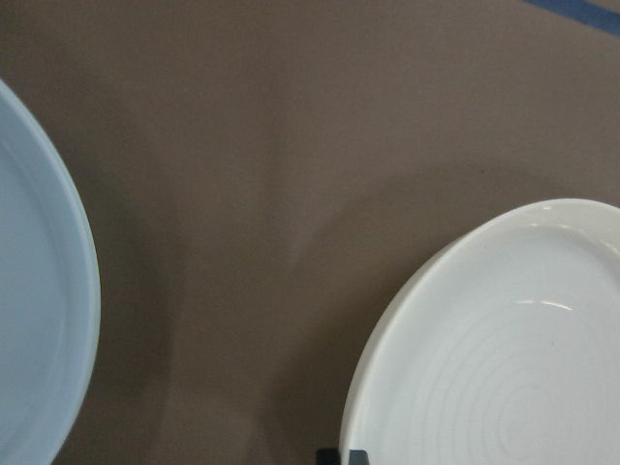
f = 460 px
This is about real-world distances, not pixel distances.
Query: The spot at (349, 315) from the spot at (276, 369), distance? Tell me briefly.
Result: Roughly 3.9 cm.
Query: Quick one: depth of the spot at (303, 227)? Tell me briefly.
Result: Close to 19.4 cm.
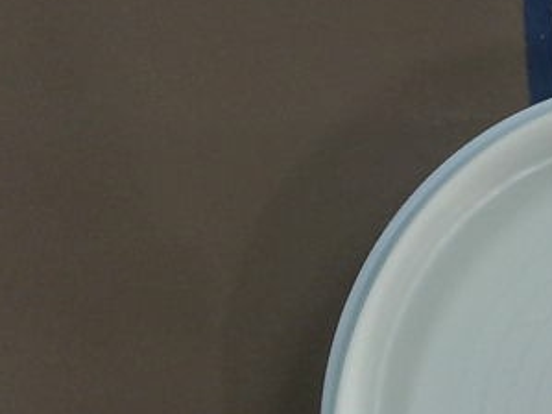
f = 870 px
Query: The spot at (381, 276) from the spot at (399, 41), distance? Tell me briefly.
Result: Roughly 6.6 cm.
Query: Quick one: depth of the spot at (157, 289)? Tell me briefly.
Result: Close to 24.0 cm.
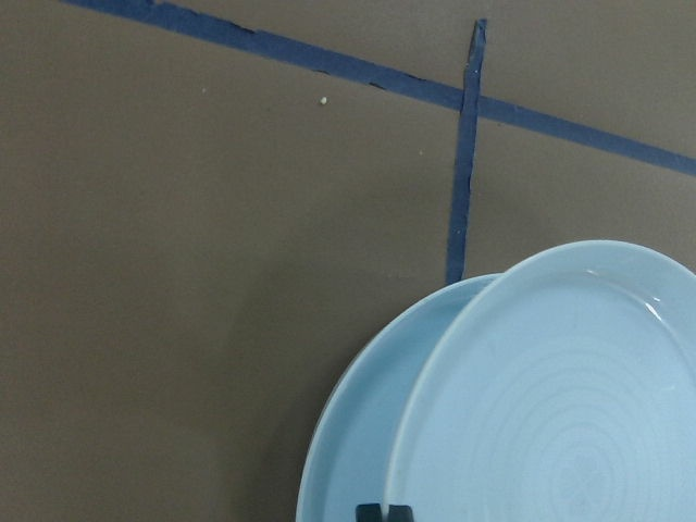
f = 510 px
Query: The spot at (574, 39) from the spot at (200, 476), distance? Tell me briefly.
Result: Roughly 26.1 cm.
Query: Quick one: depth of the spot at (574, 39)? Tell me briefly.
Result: Close to 25.5 cm.
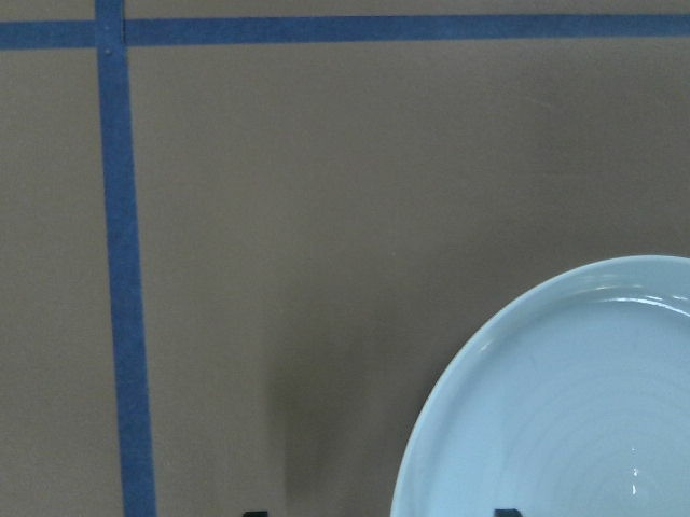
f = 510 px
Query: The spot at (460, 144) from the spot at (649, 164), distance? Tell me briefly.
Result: Roughly 7.9 cm.
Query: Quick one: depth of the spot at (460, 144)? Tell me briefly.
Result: Close to 19.2 cm.
